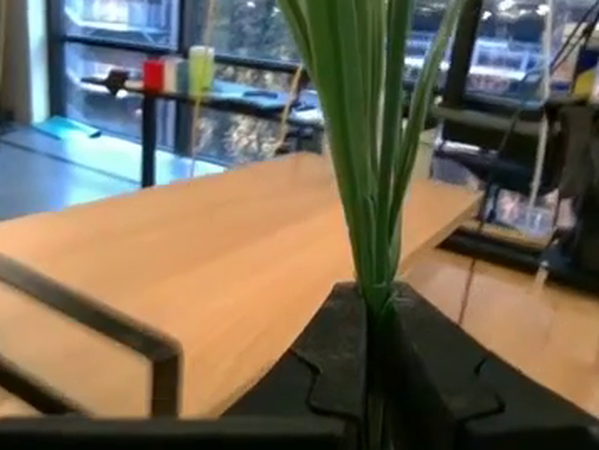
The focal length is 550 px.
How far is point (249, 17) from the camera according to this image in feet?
11.456

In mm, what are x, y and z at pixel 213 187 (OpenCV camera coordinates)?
(-67, -30, 424)

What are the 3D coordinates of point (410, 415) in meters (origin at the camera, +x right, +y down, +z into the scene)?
(0.015, 0.026, 0.075)

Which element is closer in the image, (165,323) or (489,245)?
(165,323)

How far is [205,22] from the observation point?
3.632 meters

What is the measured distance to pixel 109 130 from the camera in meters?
4.208

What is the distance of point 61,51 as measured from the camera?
13.855ft

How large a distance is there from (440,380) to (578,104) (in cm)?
44.6

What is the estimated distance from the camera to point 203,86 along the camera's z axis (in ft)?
8.061

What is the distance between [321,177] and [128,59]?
3.951m

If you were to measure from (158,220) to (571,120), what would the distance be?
0.335 m

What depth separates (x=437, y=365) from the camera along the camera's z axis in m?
0.070

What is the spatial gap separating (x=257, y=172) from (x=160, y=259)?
21.3cm

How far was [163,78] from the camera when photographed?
2485 mm

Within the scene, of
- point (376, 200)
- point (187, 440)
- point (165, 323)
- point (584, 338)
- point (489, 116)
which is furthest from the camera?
point (489, 116)

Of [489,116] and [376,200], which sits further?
[489,116]

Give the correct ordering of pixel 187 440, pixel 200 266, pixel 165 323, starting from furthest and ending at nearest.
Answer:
pixel 200 266, pixel 165 323, pixel 187 440

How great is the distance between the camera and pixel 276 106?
2365 mm

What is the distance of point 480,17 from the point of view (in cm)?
109.9

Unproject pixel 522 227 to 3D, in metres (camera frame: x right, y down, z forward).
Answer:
(0.358, 0.004, 0.864)

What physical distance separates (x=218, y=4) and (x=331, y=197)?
3482 millimetres

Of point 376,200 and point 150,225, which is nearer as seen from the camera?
point 376,200

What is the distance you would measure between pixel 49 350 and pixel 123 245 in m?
0.105
